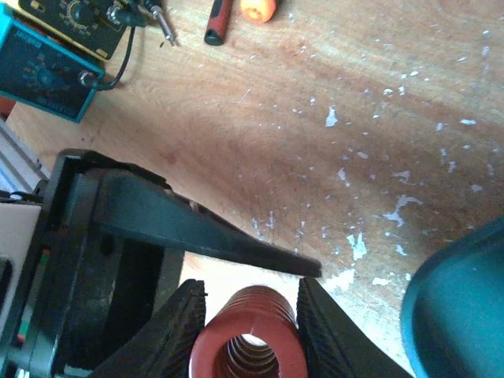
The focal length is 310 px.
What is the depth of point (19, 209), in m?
0.110
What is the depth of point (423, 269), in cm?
16.2
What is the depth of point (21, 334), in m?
0.101
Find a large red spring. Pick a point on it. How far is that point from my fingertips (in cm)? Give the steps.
Where the fingertips would meet: at (252, 293), depth ~ 9.6 cm
Large red spring: at (228, 361), depth ~ 9.1 cm
Ahead = object depth - fingertip depth = 9.1 - 9.6 = -0.5 cm
Right of the fingertips ~ -0.7 cm
Down from the fingertips ~ 1.9 cm
Total distance = sqrt(ahead**2 + right**2 + down**2) = sqrt((-0.5)**2 + (-0.7)**2 + 1.9**2) = 2.1 cm
